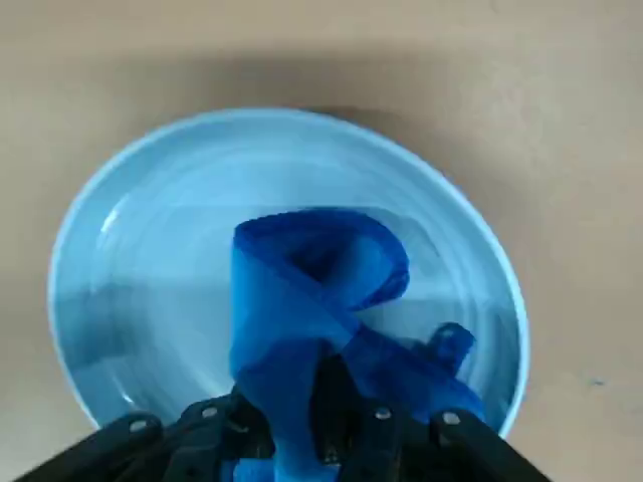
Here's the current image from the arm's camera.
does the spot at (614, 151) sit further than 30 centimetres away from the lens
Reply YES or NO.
NO

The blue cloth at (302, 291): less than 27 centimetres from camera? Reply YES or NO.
YES

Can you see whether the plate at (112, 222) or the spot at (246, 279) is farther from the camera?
My answer is the plate at (112, 222).

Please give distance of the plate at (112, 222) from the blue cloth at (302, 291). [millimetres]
It comes to 90 millimetres.

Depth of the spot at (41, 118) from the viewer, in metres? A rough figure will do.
Around 0.16 metres.

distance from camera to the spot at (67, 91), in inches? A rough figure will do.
Maybe 6 inches.

